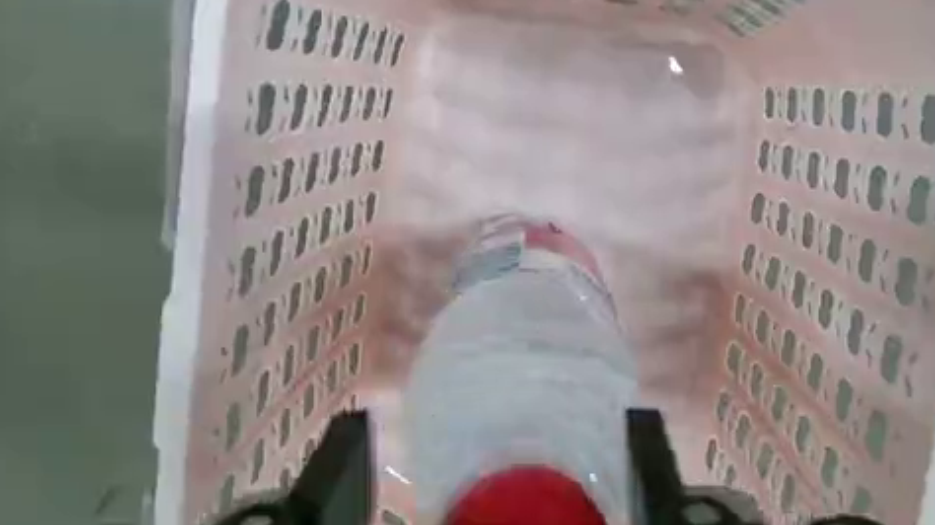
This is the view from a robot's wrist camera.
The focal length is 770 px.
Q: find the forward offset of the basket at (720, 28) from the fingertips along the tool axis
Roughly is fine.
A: ~174 millimeters
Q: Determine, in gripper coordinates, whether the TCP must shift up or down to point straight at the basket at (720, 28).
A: up
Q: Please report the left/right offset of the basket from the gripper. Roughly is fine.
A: right by 81 millimeters
